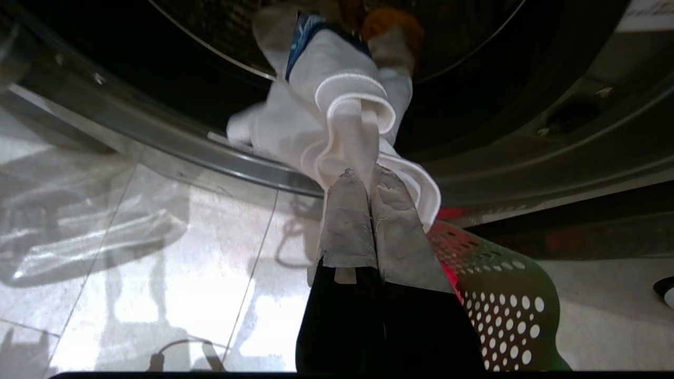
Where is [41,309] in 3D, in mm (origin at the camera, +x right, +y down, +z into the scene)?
(-624, 251, 703)

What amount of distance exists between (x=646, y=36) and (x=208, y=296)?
2.585ft

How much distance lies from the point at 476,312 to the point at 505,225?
25.7cm

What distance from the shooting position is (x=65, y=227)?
738 mm

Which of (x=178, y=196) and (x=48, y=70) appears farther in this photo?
(x=178, y=196)

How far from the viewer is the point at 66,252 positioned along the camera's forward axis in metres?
0.729

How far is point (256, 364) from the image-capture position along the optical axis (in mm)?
725

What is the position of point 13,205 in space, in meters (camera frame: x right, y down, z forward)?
(-0.711, 0.035, 0.733)

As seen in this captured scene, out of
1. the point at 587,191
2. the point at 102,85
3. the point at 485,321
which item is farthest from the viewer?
the point at 485,321

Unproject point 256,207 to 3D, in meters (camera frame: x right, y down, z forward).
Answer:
(-0.192, 0.041, 0.790)

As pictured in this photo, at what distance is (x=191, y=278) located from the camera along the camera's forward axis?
2.449 ft

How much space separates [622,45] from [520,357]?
0.493 meters

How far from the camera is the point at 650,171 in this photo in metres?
0.226

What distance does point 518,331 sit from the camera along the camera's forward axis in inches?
21.46

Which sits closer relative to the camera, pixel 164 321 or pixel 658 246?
pixel 658 246

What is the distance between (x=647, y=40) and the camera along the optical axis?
18.6 centimetres

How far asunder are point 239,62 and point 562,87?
0.365 meters

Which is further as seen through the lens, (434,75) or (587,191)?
(434,75)

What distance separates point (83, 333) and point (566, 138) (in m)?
0.905

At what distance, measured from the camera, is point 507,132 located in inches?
11.34

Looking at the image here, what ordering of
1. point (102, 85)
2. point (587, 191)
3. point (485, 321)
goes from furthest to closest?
point (485, 321)
point (102, 85)
point (587, 191)

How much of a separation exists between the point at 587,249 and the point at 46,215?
3.302 ft

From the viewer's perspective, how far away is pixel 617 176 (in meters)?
0.246
